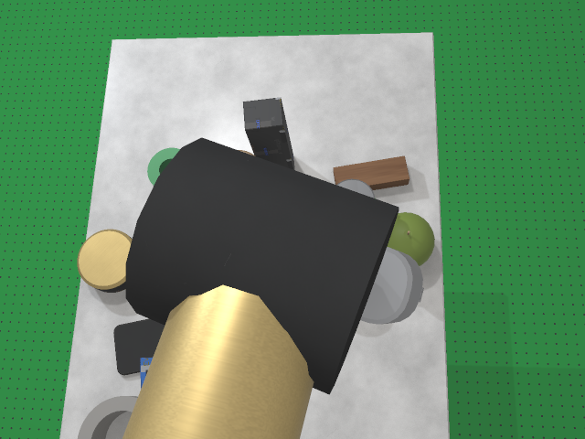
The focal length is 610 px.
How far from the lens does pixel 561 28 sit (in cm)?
187.4

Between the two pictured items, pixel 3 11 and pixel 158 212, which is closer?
pixel 158 212

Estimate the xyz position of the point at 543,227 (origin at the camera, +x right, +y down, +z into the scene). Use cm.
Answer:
(70.6, 2.2, 170.2)

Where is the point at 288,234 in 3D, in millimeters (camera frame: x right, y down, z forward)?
(-2, 7, 279)

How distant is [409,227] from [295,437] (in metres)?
0.519

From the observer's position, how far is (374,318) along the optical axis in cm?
41.4

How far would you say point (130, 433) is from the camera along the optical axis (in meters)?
0.268

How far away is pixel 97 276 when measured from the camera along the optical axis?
82.1 cm

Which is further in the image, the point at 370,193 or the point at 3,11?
the point at 3,11

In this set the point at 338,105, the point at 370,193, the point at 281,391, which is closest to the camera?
the point at 281,391

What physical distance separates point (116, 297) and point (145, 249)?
1.945 feet

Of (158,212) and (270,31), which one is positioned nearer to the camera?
(158,212)

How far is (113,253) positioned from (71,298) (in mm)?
1031

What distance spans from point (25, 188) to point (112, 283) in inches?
48.15

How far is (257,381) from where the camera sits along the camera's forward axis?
0.264m

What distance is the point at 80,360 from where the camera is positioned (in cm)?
82.6

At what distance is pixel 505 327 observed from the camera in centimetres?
163.4

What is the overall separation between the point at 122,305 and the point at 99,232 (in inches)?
4.19

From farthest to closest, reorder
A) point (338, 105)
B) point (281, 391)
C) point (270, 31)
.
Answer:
point (270, 31) > point (338, 105) > point (281, 391)

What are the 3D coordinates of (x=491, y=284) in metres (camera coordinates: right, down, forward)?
(0.548, 0.180, 1.669)

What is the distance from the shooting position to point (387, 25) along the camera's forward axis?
1930 mm

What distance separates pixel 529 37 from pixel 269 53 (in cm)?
125.1

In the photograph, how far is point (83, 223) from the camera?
5.988 ft
